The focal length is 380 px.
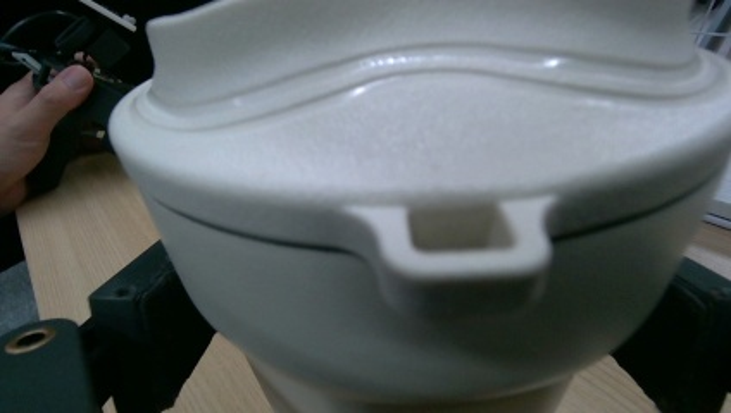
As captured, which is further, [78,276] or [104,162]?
[104,162]

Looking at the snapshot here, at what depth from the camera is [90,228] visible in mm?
290

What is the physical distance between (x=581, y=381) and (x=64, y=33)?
1.332ft

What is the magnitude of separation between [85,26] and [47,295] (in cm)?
20.5

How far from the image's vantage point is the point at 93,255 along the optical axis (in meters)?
0.264

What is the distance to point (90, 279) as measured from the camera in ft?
0.809

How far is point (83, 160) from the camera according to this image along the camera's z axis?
0.381 metres

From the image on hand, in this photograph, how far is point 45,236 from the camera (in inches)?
11.32

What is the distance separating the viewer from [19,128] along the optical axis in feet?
0.938

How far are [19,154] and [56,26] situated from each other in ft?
0.340

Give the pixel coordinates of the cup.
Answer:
(414, 172)

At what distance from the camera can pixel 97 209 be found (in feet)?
1.011

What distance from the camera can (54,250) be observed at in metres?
0.273

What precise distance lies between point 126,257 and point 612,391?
290 mm

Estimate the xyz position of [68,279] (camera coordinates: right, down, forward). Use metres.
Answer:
(-0.198, 0.049, 0.248)

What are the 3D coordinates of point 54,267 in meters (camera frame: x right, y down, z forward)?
(-0.216, 0.043, 0.258)
